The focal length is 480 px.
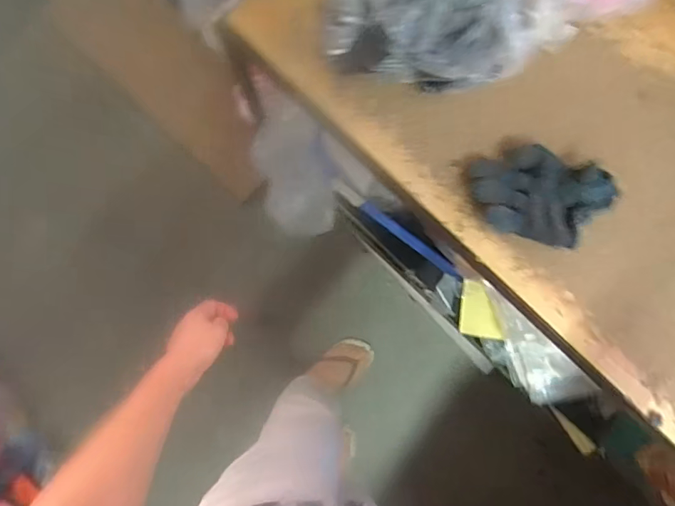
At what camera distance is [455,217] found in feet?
1.774

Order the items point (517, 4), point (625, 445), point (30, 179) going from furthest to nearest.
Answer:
1. point (30, 179)
2. point (625, 445)
3. point (517, 4)

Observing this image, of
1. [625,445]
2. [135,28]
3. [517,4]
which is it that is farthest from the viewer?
[135,28]

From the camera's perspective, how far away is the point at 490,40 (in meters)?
0.486

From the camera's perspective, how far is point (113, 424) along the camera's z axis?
0.349 m

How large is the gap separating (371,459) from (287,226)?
73.7cm

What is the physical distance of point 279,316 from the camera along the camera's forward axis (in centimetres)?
115.6

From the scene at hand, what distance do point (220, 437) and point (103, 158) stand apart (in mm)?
989

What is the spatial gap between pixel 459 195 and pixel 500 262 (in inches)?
3.41

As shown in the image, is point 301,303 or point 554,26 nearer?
point 554,26

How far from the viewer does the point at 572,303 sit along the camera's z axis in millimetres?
537

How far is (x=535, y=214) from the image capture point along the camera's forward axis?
1.719 ft

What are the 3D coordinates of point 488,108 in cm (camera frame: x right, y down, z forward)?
(16.9, -16.3, 55.1)

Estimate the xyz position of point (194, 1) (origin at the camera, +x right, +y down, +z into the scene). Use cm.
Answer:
(-36.2, -63.4, 118.4)

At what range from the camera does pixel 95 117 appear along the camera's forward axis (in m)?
1.451

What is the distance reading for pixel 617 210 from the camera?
21.38 inches

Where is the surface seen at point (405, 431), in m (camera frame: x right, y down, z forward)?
(0.179, 0.477, 1.282)

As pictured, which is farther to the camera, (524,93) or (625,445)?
(625,445)

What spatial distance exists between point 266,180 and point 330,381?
518mm

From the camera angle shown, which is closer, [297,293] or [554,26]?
[554,26]

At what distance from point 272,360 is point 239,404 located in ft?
0.416

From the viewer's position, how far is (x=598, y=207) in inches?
21.08

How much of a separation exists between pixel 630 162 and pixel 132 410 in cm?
58.2
